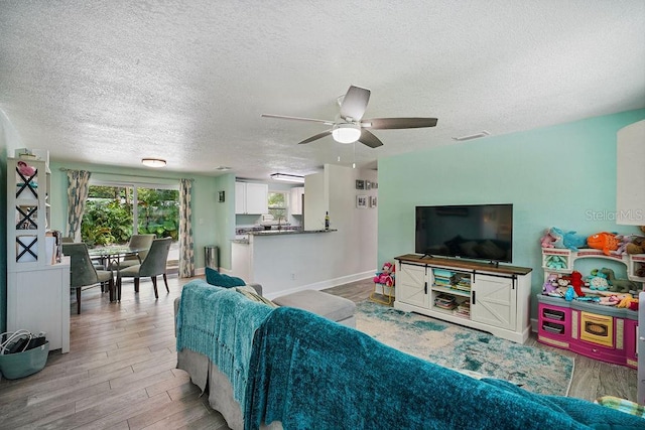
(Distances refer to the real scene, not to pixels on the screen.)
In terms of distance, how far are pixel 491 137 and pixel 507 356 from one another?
257 centimetres

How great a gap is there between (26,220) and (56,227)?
3.18 meters

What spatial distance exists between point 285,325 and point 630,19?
2298 millimetres

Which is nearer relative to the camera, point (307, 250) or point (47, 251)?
point (47, 251)

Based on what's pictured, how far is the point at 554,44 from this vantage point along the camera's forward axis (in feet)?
5.42

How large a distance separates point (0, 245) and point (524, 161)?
5.51 m

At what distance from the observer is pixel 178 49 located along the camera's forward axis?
5.54 feet

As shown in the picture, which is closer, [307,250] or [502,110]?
[502,110]

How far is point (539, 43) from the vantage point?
5.39 ft

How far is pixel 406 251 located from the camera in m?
4.62

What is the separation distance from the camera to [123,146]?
13.0 feet

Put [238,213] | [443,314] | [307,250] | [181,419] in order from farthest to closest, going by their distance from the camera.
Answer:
1. [238,213]
2. [307,250]
3. [443,314]
4. [181,419]

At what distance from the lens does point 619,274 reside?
2.82 m

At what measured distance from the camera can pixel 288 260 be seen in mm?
4887

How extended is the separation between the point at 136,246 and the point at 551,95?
6.48m

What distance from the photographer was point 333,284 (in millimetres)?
5504

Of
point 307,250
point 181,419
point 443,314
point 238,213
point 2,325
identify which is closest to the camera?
point 181,419

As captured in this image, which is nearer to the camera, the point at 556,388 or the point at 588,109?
the point at 556,388

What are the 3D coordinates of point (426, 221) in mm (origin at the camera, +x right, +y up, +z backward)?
(1505, -87, -4086)

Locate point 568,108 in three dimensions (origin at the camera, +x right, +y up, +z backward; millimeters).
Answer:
(2297, 996, -2641)

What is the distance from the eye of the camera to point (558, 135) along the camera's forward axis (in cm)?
315

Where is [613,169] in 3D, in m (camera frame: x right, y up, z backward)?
(2.92, 0.45, -2.84)

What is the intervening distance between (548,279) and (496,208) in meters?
0.93
